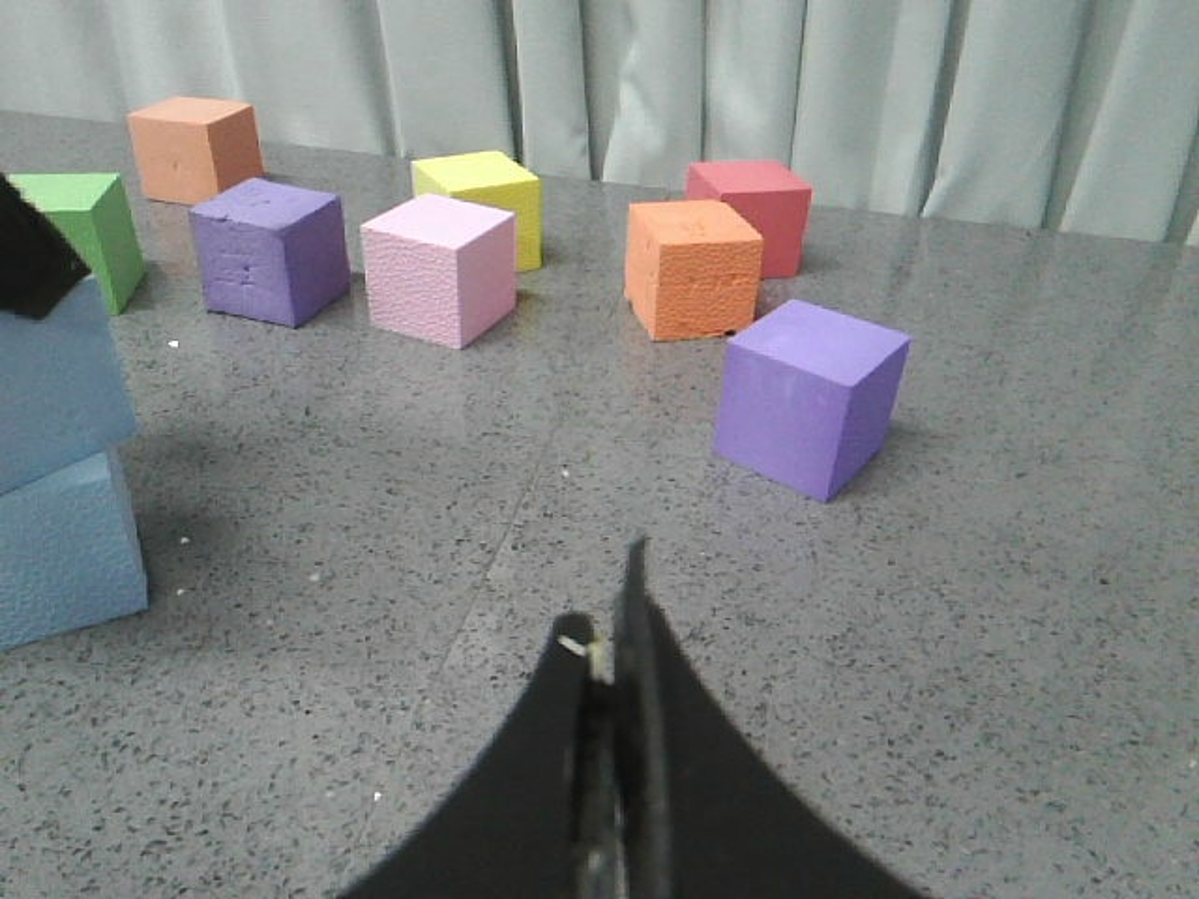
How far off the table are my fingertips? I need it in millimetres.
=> 155
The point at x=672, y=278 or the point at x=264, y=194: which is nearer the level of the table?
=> point at x=672, y=278
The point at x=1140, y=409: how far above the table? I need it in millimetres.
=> 0
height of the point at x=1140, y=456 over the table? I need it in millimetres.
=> 0
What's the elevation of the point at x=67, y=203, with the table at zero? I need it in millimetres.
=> 63
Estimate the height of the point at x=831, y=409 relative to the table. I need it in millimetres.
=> 47
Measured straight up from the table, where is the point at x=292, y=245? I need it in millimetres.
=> 47
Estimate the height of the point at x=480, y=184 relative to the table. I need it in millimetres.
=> 60
